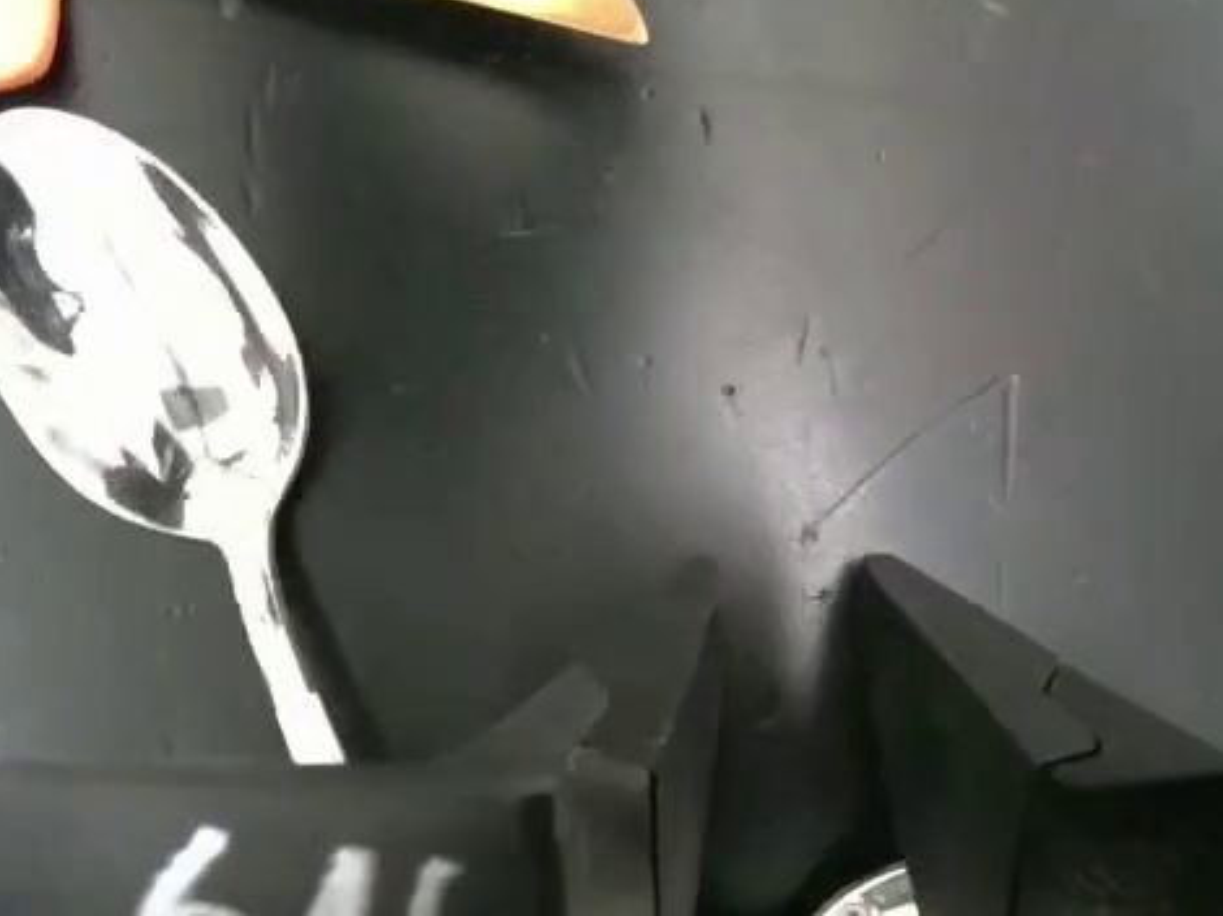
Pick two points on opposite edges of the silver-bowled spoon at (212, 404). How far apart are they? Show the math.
Real size ≈ 3.2 cm
Opposite edges: (88, 498), (296, 342)
Size in pixels = √((296 - 88)² + (498 - 342)²) = 260 px
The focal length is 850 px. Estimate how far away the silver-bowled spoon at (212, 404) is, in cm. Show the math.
Depth = focal length · real size / size in pixels = 850 · 3.2 / 260 = 10.5 cm
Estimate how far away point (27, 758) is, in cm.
9.9
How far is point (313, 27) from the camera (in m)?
0.11
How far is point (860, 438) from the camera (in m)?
0.11
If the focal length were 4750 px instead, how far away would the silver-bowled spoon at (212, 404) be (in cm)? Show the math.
Depth = focal length · real size / size in pixels = 4750 · 3.2 / 260 = 58.5 cm
